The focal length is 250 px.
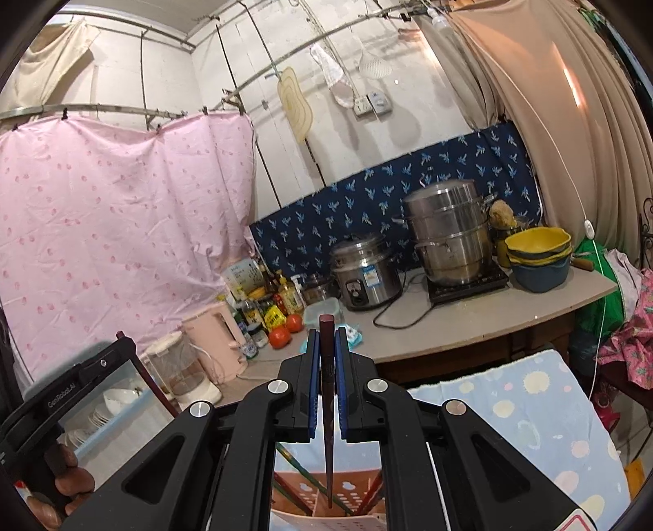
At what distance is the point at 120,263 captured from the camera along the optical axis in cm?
63.6

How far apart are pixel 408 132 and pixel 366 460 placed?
1266 millimetres

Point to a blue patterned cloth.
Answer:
(542, 413)

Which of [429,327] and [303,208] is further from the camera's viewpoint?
[303,208]

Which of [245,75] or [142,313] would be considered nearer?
[142,313]

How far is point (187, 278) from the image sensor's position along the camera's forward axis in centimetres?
90.0

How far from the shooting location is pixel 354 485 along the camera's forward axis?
23.5cm

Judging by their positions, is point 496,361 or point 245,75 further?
point 245,75

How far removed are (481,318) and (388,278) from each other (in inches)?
15.98

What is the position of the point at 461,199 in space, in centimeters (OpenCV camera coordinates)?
(40.3, -22.7, 66.5)

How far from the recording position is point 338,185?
3.667 ft

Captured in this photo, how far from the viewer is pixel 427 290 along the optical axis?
0.93 m

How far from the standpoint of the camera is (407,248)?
45.02 inches

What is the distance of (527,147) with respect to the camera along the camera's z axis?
690 mm

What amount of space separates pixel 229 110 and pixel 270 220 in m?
0.71

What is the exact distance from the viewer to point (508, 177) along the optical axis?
0.80 metres

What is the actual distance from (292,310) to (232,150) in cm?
88.9

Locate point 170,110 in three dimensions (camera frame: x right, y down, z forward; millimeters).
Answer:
(-900, -937, 1009)
